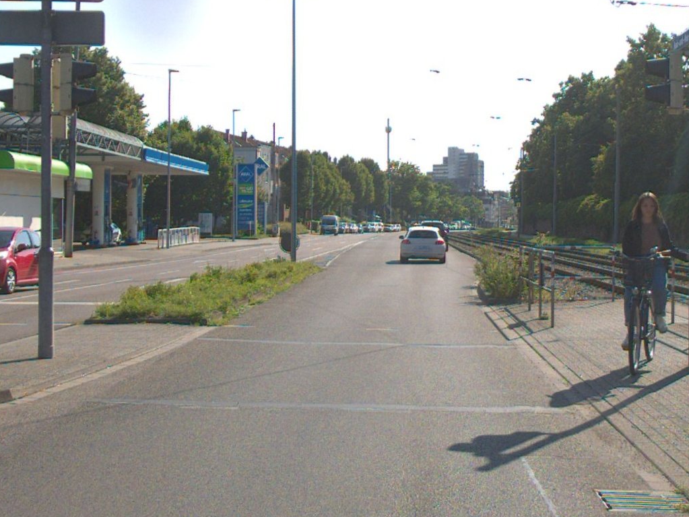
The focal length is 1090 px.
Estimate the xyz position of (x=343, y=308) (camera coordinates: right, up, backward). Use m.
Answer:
(-0.01, -0.83, -18.92)

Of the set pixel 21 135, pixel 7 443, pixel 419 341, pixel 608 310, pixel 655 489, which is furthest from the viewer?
pixel 21 135

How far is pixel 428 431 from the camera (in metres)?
8.04

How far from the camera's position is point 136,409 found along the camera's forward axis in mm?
8912

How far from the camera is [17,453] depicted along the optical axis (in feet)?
23.7

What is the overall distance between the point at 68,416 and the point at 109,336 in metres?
5.21

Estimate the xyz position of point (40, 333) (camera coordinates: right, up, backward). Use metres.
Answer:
(-4.03, -0.95, -14.52)

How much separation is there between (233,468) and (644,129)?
3001 inches

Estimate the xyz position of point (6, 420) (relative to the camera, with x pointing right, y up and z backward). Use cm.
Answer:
(-254, -116, -825)

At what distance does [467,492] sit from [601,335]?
334 inches

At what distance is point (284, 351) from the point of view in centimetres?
1270

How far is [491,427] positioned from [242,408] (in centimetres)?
209

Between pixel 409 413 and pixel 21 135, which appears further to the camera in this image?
pixel 21 135

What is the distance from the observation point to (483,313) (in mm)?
18494

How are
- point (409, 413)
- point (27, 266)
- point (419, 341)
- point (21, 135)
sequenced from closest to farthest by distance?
1. point (409, 413)
2. point (419, 341)
3. point (27, 266)
4. point (21, 135)

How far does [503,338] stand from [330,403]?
5.65m

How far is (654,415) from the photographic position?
8.52 m

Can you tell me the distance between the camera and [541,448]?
24.4 feet

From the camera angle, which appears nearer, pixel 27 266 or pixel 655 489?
pixel 655 489

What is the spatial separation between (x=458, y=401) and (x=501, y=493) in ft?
10.4

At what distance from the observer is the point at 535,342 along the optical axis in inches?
546

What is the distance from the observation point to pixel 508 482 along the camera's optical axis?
262 inches

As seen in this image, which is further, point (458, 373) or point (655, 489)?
point (458, 373)
